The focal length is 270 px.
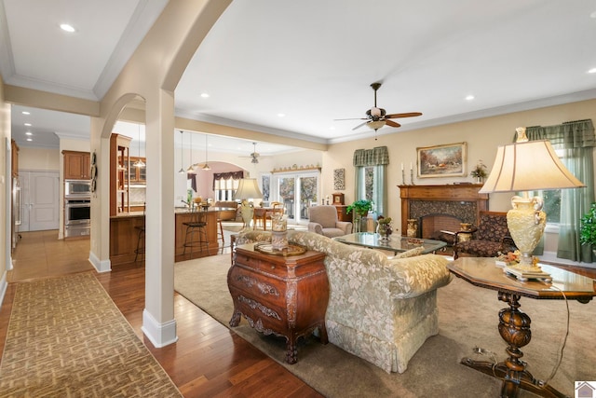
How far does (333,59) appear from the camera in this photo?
3.53 meters

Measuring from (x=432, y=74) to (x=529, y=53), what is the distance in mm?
1081

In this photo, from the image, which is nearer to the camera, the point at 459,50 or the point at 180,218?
the point at 459,50

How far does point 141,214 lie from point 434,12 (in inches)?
212

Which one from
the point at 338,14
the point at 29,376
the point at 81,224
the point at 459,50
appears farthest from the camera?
the point at 81,224

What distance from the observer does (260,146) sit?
9.97m

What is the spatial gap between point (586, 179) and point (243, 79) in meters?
5.86

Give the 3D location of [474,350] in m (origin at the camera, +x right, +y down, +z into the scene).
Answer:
(1.41, 1.21, 2.19)

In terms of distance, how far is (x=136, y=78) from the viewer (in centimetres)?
287

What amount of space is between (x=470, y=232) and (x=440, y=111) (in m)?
2.67

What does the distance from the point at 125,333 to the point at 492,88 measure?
594 cm

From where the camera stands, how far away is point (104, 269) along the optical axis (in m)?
4.41

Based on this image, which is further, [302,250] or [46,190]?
[46,190]

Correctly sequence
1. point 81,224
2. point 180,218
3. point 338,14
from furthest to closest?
1. point 81,224
2. point 180,218
3. point 338,14

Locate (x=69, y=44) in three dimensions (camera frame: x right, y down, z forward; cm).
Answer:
(-251, -170, 301)

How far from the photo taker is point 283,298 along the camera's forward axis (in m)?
1.96

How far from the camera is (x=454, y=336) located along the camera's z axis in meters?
2.41

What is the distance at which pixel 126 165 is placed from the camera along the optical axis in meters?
6.67

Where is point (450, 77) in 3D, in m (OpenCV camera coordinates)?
(2.27, -1.80, 4.09)

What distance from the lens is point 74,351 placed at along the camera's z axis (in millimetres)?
2197

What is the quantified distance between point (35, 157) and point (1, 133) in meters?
7.19

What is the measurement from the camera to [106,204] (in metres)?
4.43
